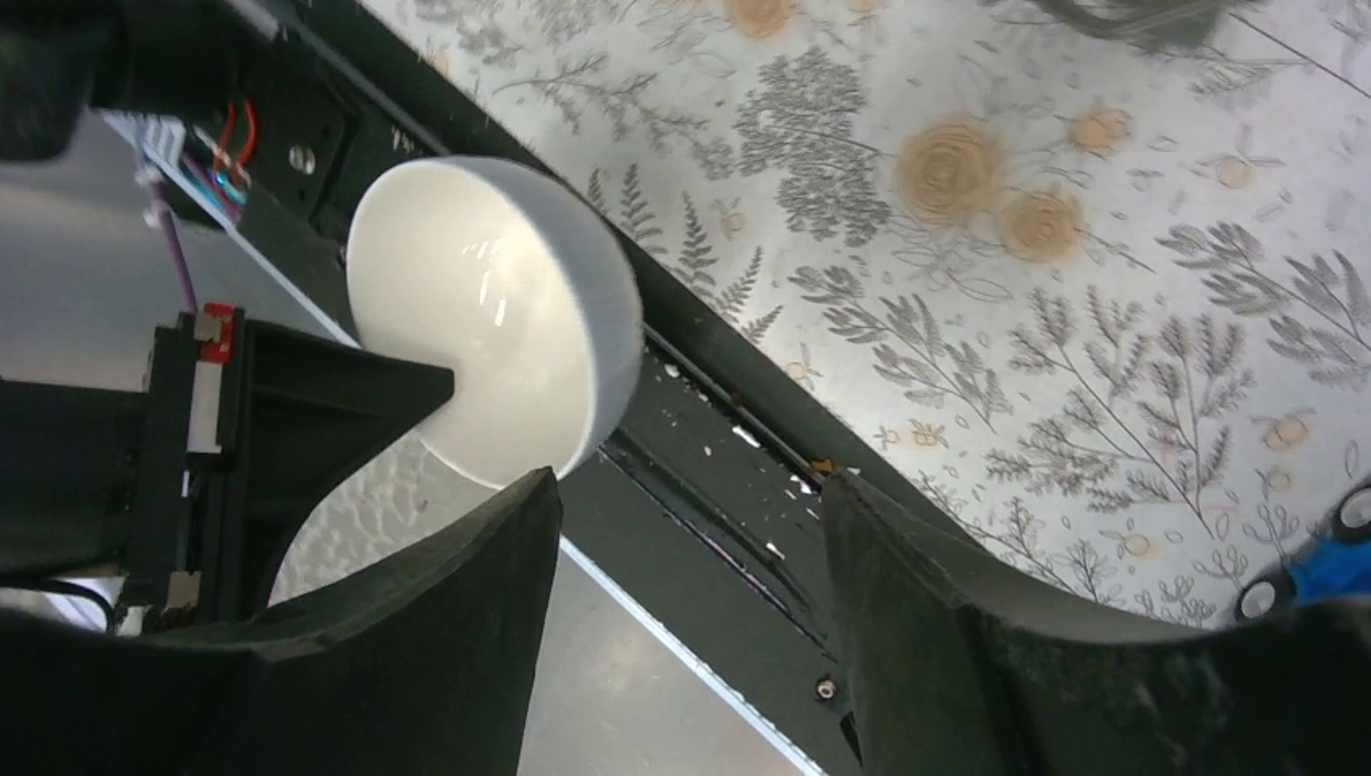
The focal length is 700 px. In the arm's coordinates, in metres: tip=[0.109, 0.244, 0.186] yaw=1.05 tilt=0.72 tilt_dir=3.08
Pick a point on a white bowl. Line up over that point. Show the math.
White bowl: pixel (492, 290)
Going straight down, the gripper lands at: (839, 344)
Error right in the picture ≈ -0.128 m
Error up in the picture ≈ 0.028 m
Picture right, in the arm's axes = (cos(yaw), sin(yaw)) = (cos(1.05), sin(1.05)) = (0.498, 0.867)
Picture up, in the arm's axes = (-sin(yaw), cos(yaw)) = (-0.867, 0.498)
Move = error right * picture right + error up * picture up = -0.128 * (0.498, 0.867) + 0.028 * (-0.867, 0.498) = (-0.088, -0.097) m
Target = tip + move = (0.109, 0.244) + (-0.088, -0.097) = (0.021, 0.147) m
Distance to move = sqrt((-0.088)^2 + (-0.097)^2) = 0.131 m
Lined up before moving (within 0.02 m)? 0.131 >= 0.02, so no
